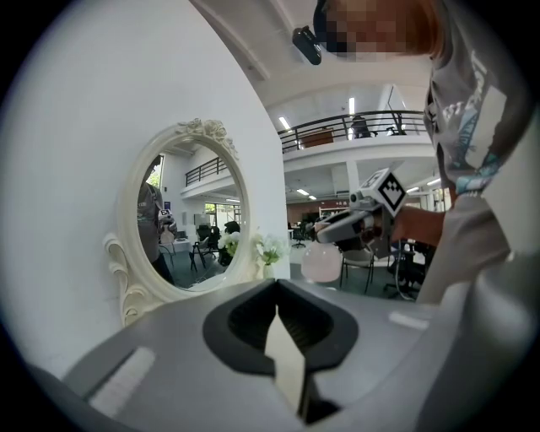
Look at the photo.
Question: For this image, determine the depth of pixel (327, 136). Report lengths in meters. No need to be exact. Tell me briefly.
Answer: Pixel (327, 136) appears at a camera distance of 3.09 meters.

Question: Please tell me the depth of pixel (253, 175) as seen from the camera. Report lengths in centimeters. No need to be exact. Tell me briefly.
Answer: The z-distance from the camera to pixel (253, 175) is 71 centimeters.

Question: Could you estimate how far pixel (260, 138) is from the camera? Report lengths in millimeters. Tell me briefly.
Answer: In camera coordinates, pixel (260, 138) has a depth of 847 millimeters.

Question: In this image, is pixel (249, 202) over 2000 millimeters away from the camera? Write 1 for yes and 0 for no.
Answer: 0

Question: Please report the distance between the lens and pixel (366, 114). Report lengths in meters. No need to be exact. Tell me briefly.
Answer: From the lens, pixel (366, 114) is about 2.65 meters away.

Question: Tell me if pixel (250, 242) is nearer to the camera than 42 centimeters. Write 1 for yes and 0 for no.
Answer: 0

